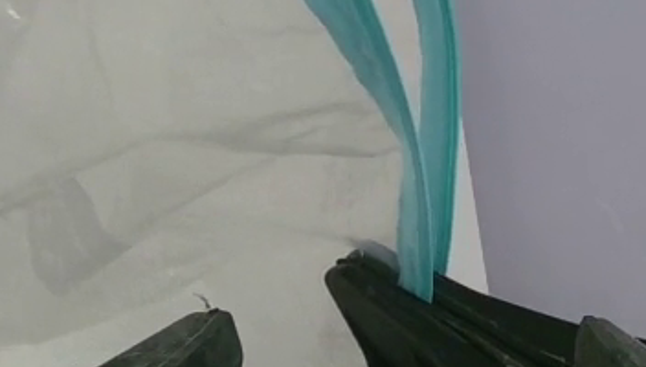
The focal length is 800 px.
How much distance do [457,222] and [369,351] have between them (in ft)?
1.805

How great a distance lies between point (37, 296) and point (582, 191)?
0.541m

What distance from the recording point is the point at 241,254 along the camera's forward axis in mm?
526

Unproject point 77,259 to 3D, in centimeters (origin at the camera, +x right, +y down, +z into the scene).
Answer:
(-12.7, 4.1, 43.6)

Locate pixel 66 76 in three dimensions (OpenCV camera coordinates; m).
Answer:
(-0.132, -0.055, 0.444)

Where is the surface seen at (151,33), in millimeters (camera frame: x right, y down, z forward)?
(-98, -87, 491)

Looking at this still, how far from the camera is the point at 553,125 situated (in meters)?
0.782

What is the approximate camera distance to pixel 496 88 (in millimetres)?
811

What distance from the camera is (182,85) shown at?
503 mm

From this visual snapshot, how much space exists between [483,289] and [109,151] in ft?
1.518

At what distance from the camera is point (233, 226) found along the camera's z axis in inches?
20.60

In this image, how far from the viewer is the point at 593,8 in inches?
29.28

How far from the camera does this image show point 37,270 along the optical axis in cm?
41.8

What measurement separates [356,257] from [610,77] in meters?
0.574

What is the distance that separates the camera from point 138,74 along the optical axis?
480 mm

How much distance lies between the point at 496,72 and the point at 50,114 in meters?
0.496

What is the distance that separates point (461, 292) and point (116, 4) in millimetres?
321

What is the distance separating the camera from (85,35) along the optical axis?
0.457 m
